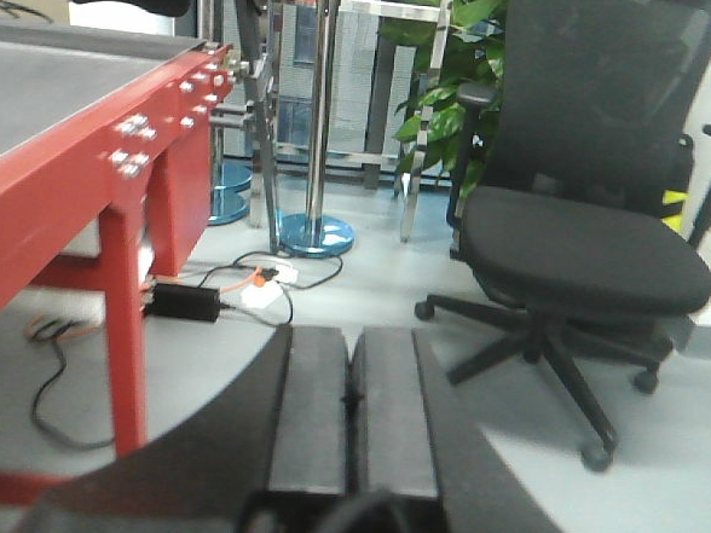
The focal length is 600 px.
Question: How far into the scene is pixel 477,335, counting from the camera? Roughly is fine.
Answer: Approximately 171 cm

Question: The red table @ 50,111 — depth? Roughly is fine.
Answer: Approximately 61 cm

Question: What is the depth value of pixel 477,193? Roughly is fine.
Answer: Approximately 144 cm

Question: Distance, pixel 269,166 to the red table @ 50,111? Roughly is fine.
Answer: Approximately 100 cm

Question: What's the distance to pixel 567,187 from the camera position? Roughly is fine.
Answer: Approximately 151 cm

Question: How far does pixel 140,187 lie from the point of view of this shot? Roughly is fine.
Answer: Approximately 72 cm

Question: In this picture, how far from the camera is pixel 269,166? Roughly is fine.
Answer: Approximately 160 cm

Question: Estimate how far from the lens pixel 404,13 is. Roughly is fine.
Answer: Approximately 180 cm

